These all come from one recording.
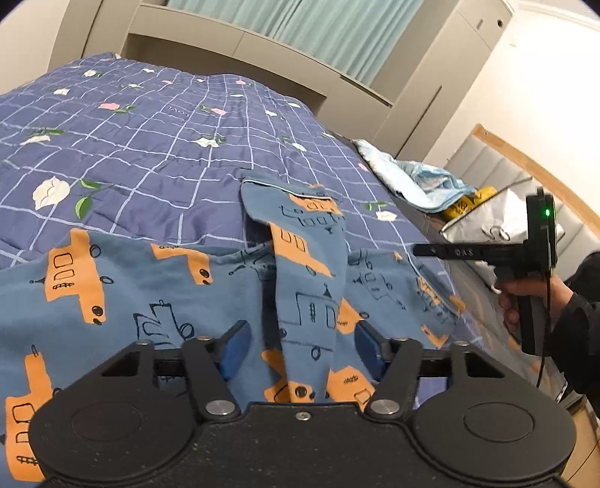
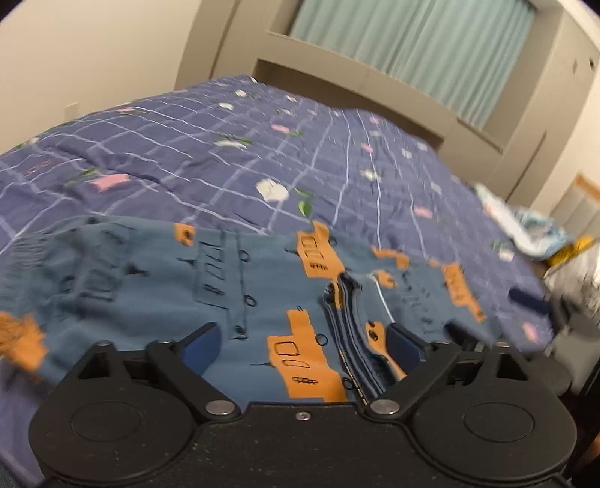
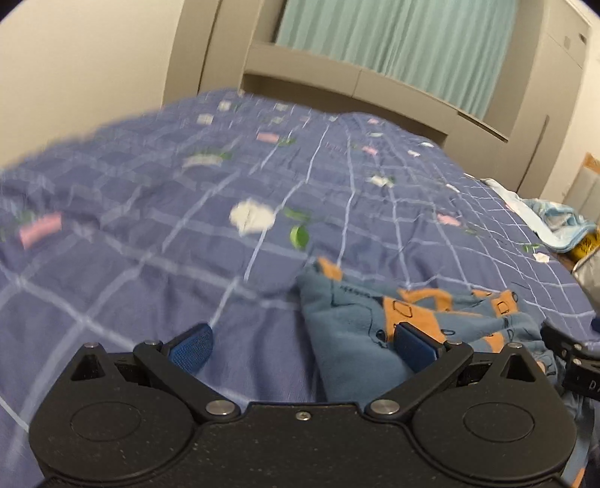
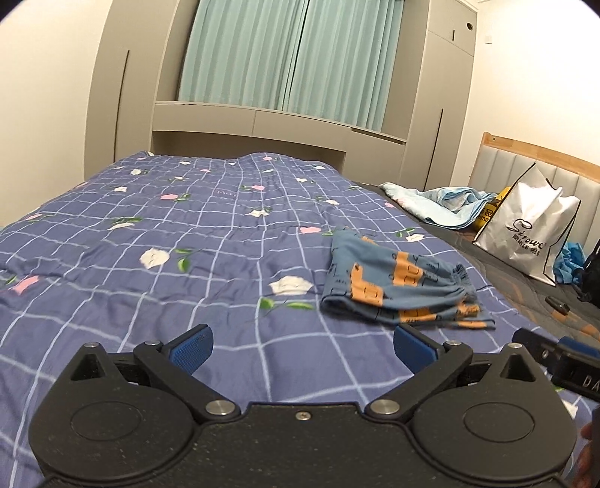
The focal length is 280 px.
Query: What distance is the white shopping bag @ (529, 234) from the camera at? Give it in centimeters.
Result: Maybe 63.2 cm.
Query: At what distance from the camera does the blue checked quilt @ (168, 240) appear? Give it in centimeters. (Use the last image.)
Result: I'd say 39.6 cm.
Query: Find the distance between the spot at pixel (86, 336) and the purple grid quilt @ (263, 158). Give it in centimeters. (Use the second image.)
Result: 36.4 cm
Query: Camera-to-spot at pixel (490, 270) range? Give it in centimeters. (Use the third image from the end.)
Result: Somewhere near 40.3 cm.
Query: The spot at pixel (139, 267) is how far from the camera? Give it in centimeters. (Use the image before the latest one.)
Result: Roughly 16.4 cm.
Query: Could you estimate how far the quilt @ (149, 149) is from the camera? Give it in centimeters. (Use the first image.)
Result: 33.3 cm or so.
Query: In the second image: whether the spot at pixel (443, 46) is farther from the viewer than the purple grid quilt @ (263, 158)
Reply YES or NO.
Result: YES.
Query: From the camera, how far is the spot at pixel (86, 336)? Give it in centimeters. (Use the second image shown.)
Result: 10.4 cm from the camera.
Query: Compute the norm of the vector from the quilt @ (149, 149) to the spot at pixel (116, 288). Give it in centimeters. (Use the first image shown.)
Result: ~26.7 cm
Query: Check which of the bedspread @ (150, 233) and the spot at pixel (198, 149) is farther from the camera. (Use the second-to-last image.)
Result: The more distant is the spot at pixel (198, 149).
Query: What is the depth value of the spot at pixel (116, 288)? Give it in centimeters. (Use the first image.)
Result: About 15.3 cm.
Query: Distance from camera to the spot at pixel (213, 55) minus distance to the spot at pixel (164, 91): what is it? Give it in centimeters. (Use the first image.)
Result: 75.8 cm behind.
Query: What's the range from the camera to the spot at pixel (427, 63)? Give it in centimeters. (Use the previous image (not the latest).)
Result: 159.0 cm from the camera.
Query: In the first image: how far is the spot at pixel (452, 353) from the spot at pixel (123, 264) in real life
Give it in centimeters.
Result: Close to 20.6 cm.
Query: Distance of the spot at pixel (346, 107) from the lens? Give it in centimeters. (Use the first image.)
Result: 168.7 cm or so.
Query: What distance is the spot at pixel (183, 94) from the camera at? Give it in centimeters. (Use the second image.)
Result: Approximately 61.9 cm.
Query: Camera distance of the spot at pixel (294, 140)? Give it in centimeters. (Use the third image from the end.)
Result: Its depth is about 53.9 cm.
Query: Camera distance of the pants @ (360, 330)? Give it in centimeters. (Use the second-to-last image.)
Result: The pants @ (360, 330) sit about 13.7 cm away.
